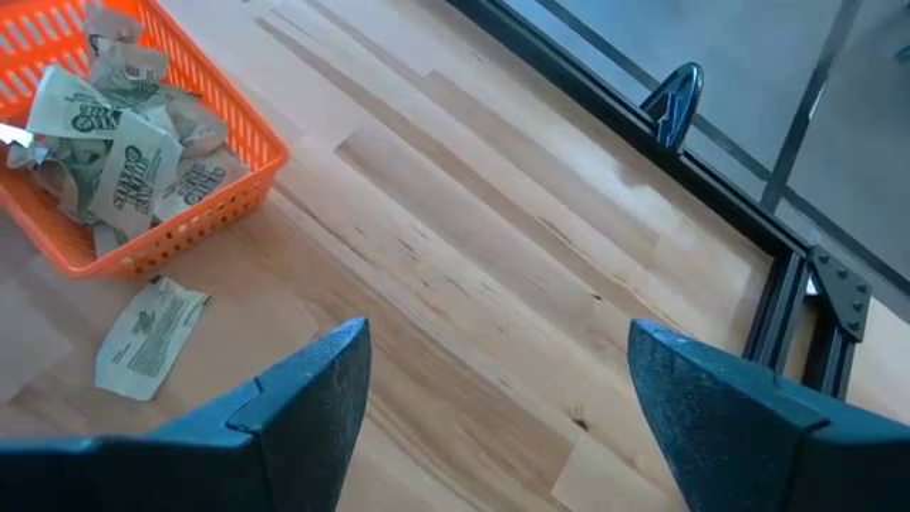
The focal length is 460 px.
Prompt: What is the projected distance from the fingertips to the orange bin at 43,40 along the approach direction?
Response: The approach-axis offset between the TCP and the orange bin at 43,40 is 17.9 centimeters.

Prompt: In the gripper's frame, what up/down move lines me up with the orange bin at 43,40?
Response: For the arm to point straight at the orange bin at 43,40, its up/down shift in the tool frame is 7.9 centimeters up.

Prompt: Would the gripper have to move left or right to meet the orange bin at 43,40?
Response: With respect to the fingers, the orange bin at 43,40 is located on the left.

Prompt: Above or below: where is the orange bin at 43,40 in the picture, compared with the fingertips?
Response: The orange bin at 43,40 appears above the fingertips in the picture.

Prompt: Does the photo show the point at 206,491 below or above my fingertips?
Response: In the photo, the point at 206,491 is below the fingertips.

